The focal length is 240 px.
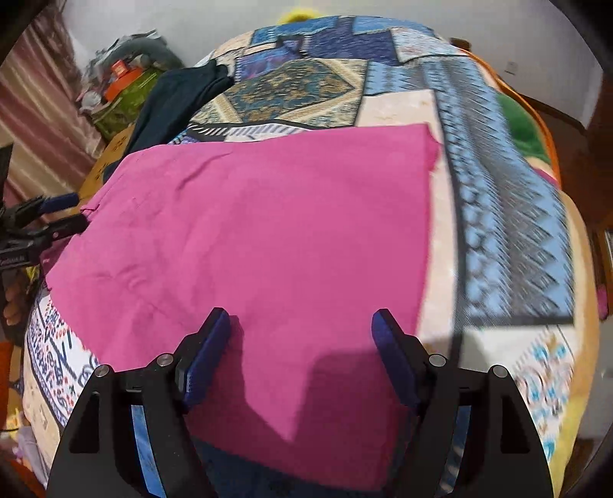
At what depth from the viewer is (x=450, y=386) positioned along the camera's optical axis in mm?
56

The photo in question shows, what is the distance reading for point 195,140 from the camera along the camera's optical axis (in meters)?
0.260

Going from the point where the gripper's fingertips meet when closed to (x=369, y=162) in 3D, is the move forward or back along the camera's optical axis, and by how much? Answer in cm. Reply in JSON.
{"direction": "forward", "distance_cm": 2.8}

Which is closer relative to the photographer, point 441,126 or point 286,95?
point 441,126

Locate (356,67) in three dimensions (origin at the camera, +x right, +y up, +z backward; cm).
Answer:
(8.2, 27.2, -25.9)

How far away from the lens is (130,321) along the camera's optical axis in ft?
0.344

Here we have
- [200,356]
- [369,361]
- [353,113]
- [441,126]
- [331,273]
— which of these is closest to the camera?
[200,356]

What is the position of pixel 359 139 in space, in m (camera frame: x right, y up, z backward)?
(0.049, 0.094, -0.174)

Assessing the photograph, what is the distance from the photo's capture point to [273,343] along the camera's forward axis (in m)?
0.110

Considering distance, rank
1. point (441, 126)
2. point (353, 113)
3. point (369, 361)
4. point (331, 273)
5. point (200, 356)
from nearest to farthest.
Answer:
1. point (200, 356)
2. point (369, 361)
3. point (331, 273)
4. point (441, 126)
5. point (353, 113)

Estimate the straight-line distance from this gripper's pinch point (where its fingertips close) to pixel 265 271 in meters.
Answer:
0.034

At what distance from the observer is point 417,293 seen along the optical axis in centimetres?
11.7

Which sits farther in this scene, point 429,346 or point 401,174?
point 401,174

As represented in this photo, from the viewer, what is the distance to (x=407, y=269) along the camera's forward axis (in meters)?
0.122

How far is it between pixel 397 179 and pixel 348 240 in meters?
0.058

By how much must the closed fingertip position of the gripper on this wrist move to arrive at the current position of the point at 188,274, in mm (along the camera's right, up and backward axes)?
(-68, 24, -3)

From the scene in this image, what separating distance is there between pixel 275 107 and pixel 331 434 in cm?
31.8

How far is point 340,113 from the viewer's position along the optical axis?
244 mm

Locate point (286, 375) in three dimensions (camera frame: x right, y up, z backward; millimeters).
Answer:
(-6, -57, -101)

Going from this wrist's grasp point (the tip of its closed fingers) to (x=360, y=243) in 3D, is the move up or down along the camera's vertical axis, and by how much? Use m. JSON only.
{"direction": "up", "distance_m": 0.043}

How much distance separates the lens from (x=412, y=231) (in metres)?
0.130

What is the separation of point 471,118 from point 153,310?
32.6cm

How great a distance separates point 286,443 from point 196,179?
0.198m

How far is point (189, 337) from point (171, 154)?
0.687 feet

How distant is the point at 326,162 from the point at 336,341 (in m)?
0.126

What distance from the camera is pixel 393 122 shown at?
0.207m

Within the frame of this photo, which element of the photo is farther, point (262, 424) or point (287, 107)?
point (287, 107)
